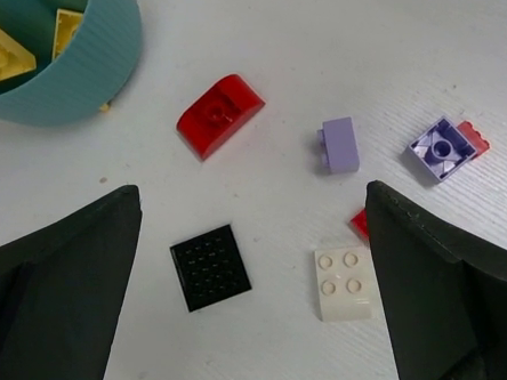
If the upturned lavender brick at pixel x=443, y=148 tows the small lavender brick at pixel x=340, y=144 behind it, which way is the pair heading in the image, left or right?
right
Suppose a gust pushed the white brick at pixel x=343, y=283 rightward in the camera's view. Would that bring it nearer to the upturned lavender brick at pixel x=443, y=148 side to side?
yes
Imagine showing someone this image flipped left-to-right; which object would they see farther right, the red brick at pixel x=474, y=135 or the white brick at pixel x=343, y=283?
the white brick
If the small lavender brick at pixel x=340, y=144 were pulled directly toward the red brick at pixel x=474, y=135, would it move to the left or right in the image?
right
